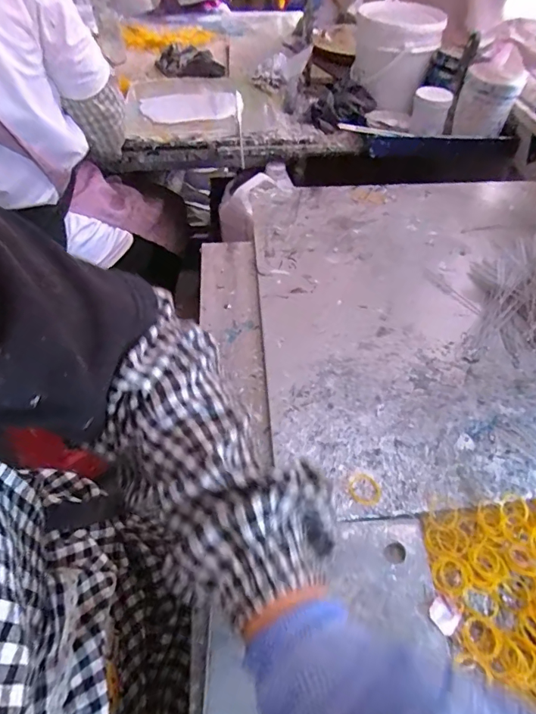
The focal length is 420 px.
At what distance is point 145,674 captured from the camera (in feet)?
1.315

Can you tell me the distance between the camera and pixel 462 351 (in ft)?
1.690

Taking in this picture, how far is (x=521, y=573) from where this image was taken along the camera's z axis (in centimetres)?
36.7

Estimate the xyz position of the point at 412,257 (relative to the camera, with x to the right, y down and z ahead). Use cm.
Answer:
(22.7, -15.6, 64.6)

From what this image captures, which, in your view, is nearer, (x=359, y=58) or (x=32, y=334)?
(x=32, y=334)

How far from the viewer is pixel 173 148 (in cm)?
91.6

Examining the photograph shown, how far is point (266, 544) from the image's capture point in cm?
22.2

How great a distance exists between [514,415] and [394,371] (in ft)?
0.457

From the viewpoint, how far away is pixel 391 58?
897 millimetres

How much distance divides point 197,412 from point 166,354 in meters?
0.043

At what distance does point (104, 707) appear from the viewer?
32.9cm

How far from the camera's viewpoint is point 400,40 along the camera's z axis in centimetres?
88.8

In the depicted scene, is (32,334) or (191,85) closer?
(32,334)

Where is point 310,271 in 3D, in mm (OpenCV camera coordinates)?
(65, -128, 622)

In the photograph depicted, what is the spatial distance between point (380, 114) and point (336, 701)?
111.5 cm

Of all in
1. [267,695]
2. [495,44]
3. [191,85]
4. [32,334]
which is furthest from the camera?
[191,85]

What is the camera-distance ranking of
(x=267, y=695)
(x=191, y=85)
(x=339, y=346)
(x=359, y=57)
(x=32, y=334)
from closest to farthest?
(x=267, y=695), (x=32, y=334), (x=339, y=346), (x=359, y=57), (x=191, y=85)

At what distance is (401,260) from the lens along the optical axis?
643 mm

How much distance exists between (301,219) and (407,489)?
1.550 feet

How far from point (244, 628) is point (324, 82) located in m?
1.352

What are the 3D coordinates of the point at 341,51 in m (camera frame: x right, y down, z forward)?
(0.225, -0.922, 1.246)

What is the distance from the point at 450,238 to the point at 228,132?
21.64 inches

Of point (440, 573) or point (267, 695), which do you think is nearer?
point (267, 695)
